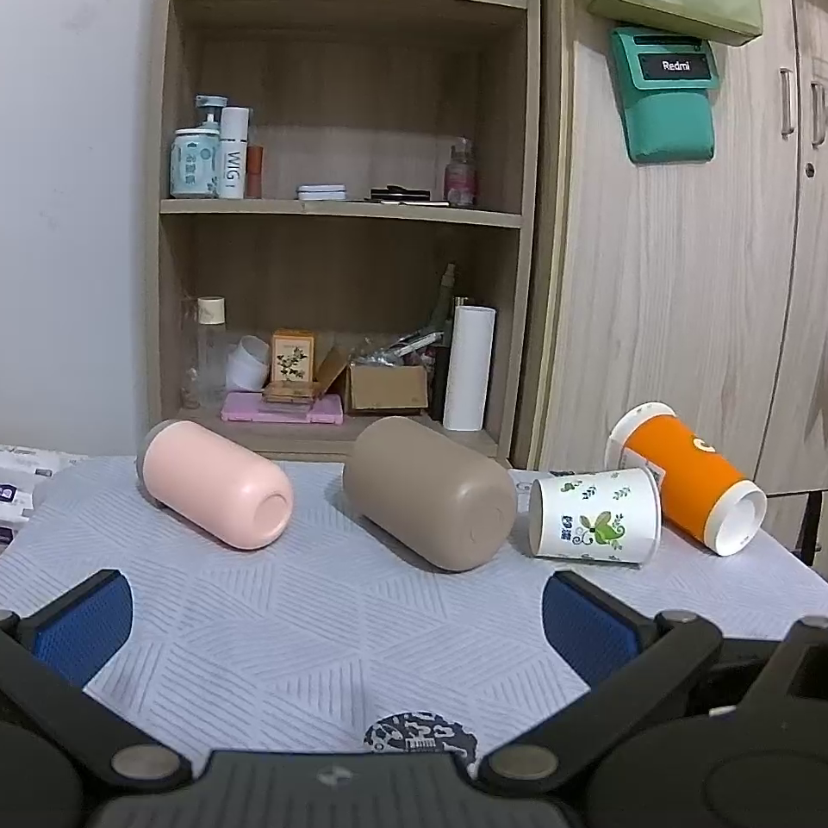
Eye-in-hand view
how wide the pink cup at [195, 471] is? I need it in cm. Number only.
5.9
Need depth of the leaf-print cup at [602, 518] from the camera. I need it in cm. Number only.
38.8
